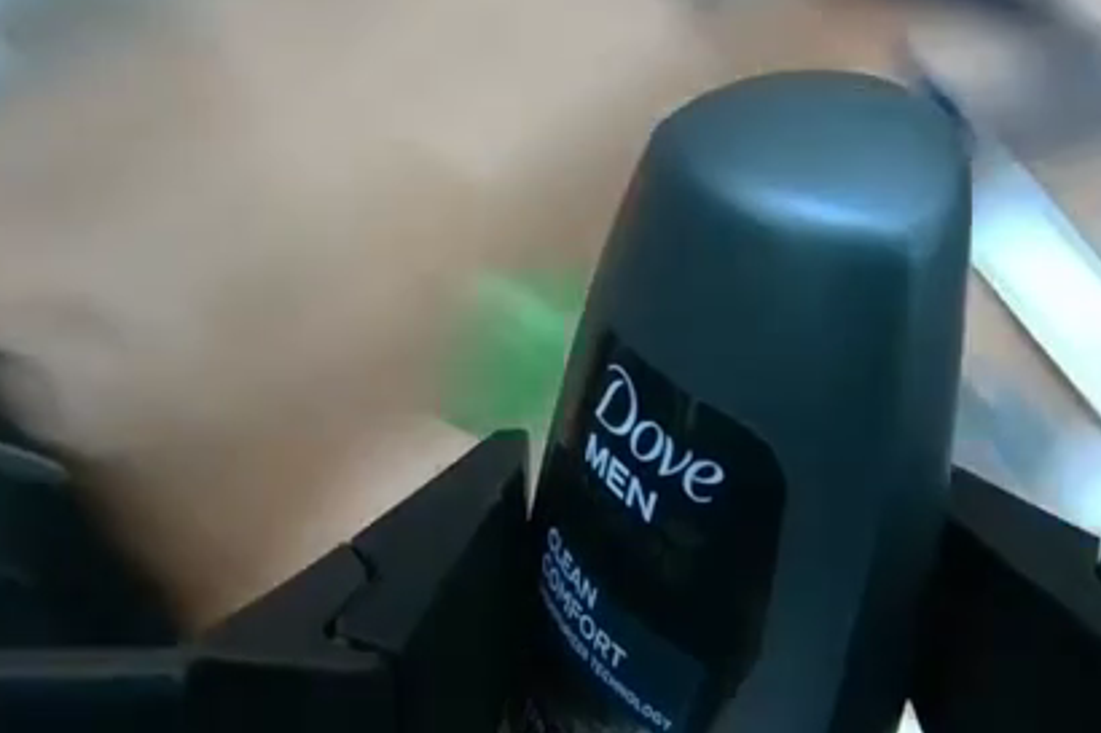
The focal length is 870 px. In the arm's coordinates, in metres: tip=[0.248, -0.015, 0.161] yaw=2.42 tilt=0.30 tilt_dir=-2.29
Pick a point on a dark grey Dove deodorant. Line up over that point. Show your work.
Dark grey Dove deodorant: at (758, 420)
Spot straight below the gripper: (693, 480)
Gap right in the picture ≈ 0.002 m
Gap up in the picture ≈ 0.013 m
Picture right, in the arm's axes = (cos(yaw), sin(yaw)) = (cos(2.42), sin(2.42)) = (-0.751, 0.661)
Picture up, in the arm's axes = (-sin(yaw), cos(yaw)) = (-0.661, -0.751)
Move = gap right · picture right + gap up · picture up = 0.002 · (-0.751, 0.661) + 0.013 · (-0.661, -0.751) = (-0.010, -0.008) m
New position = tip + move = (0.248, -0.015) + (-0.010, -0.008) = (0.238, -0.023) m
Distance to move = √((-0.010)² + (-0.008)²) = 0.013 m
Lined up already (within 0.02 m)? 0.013 < 0.02, so yes
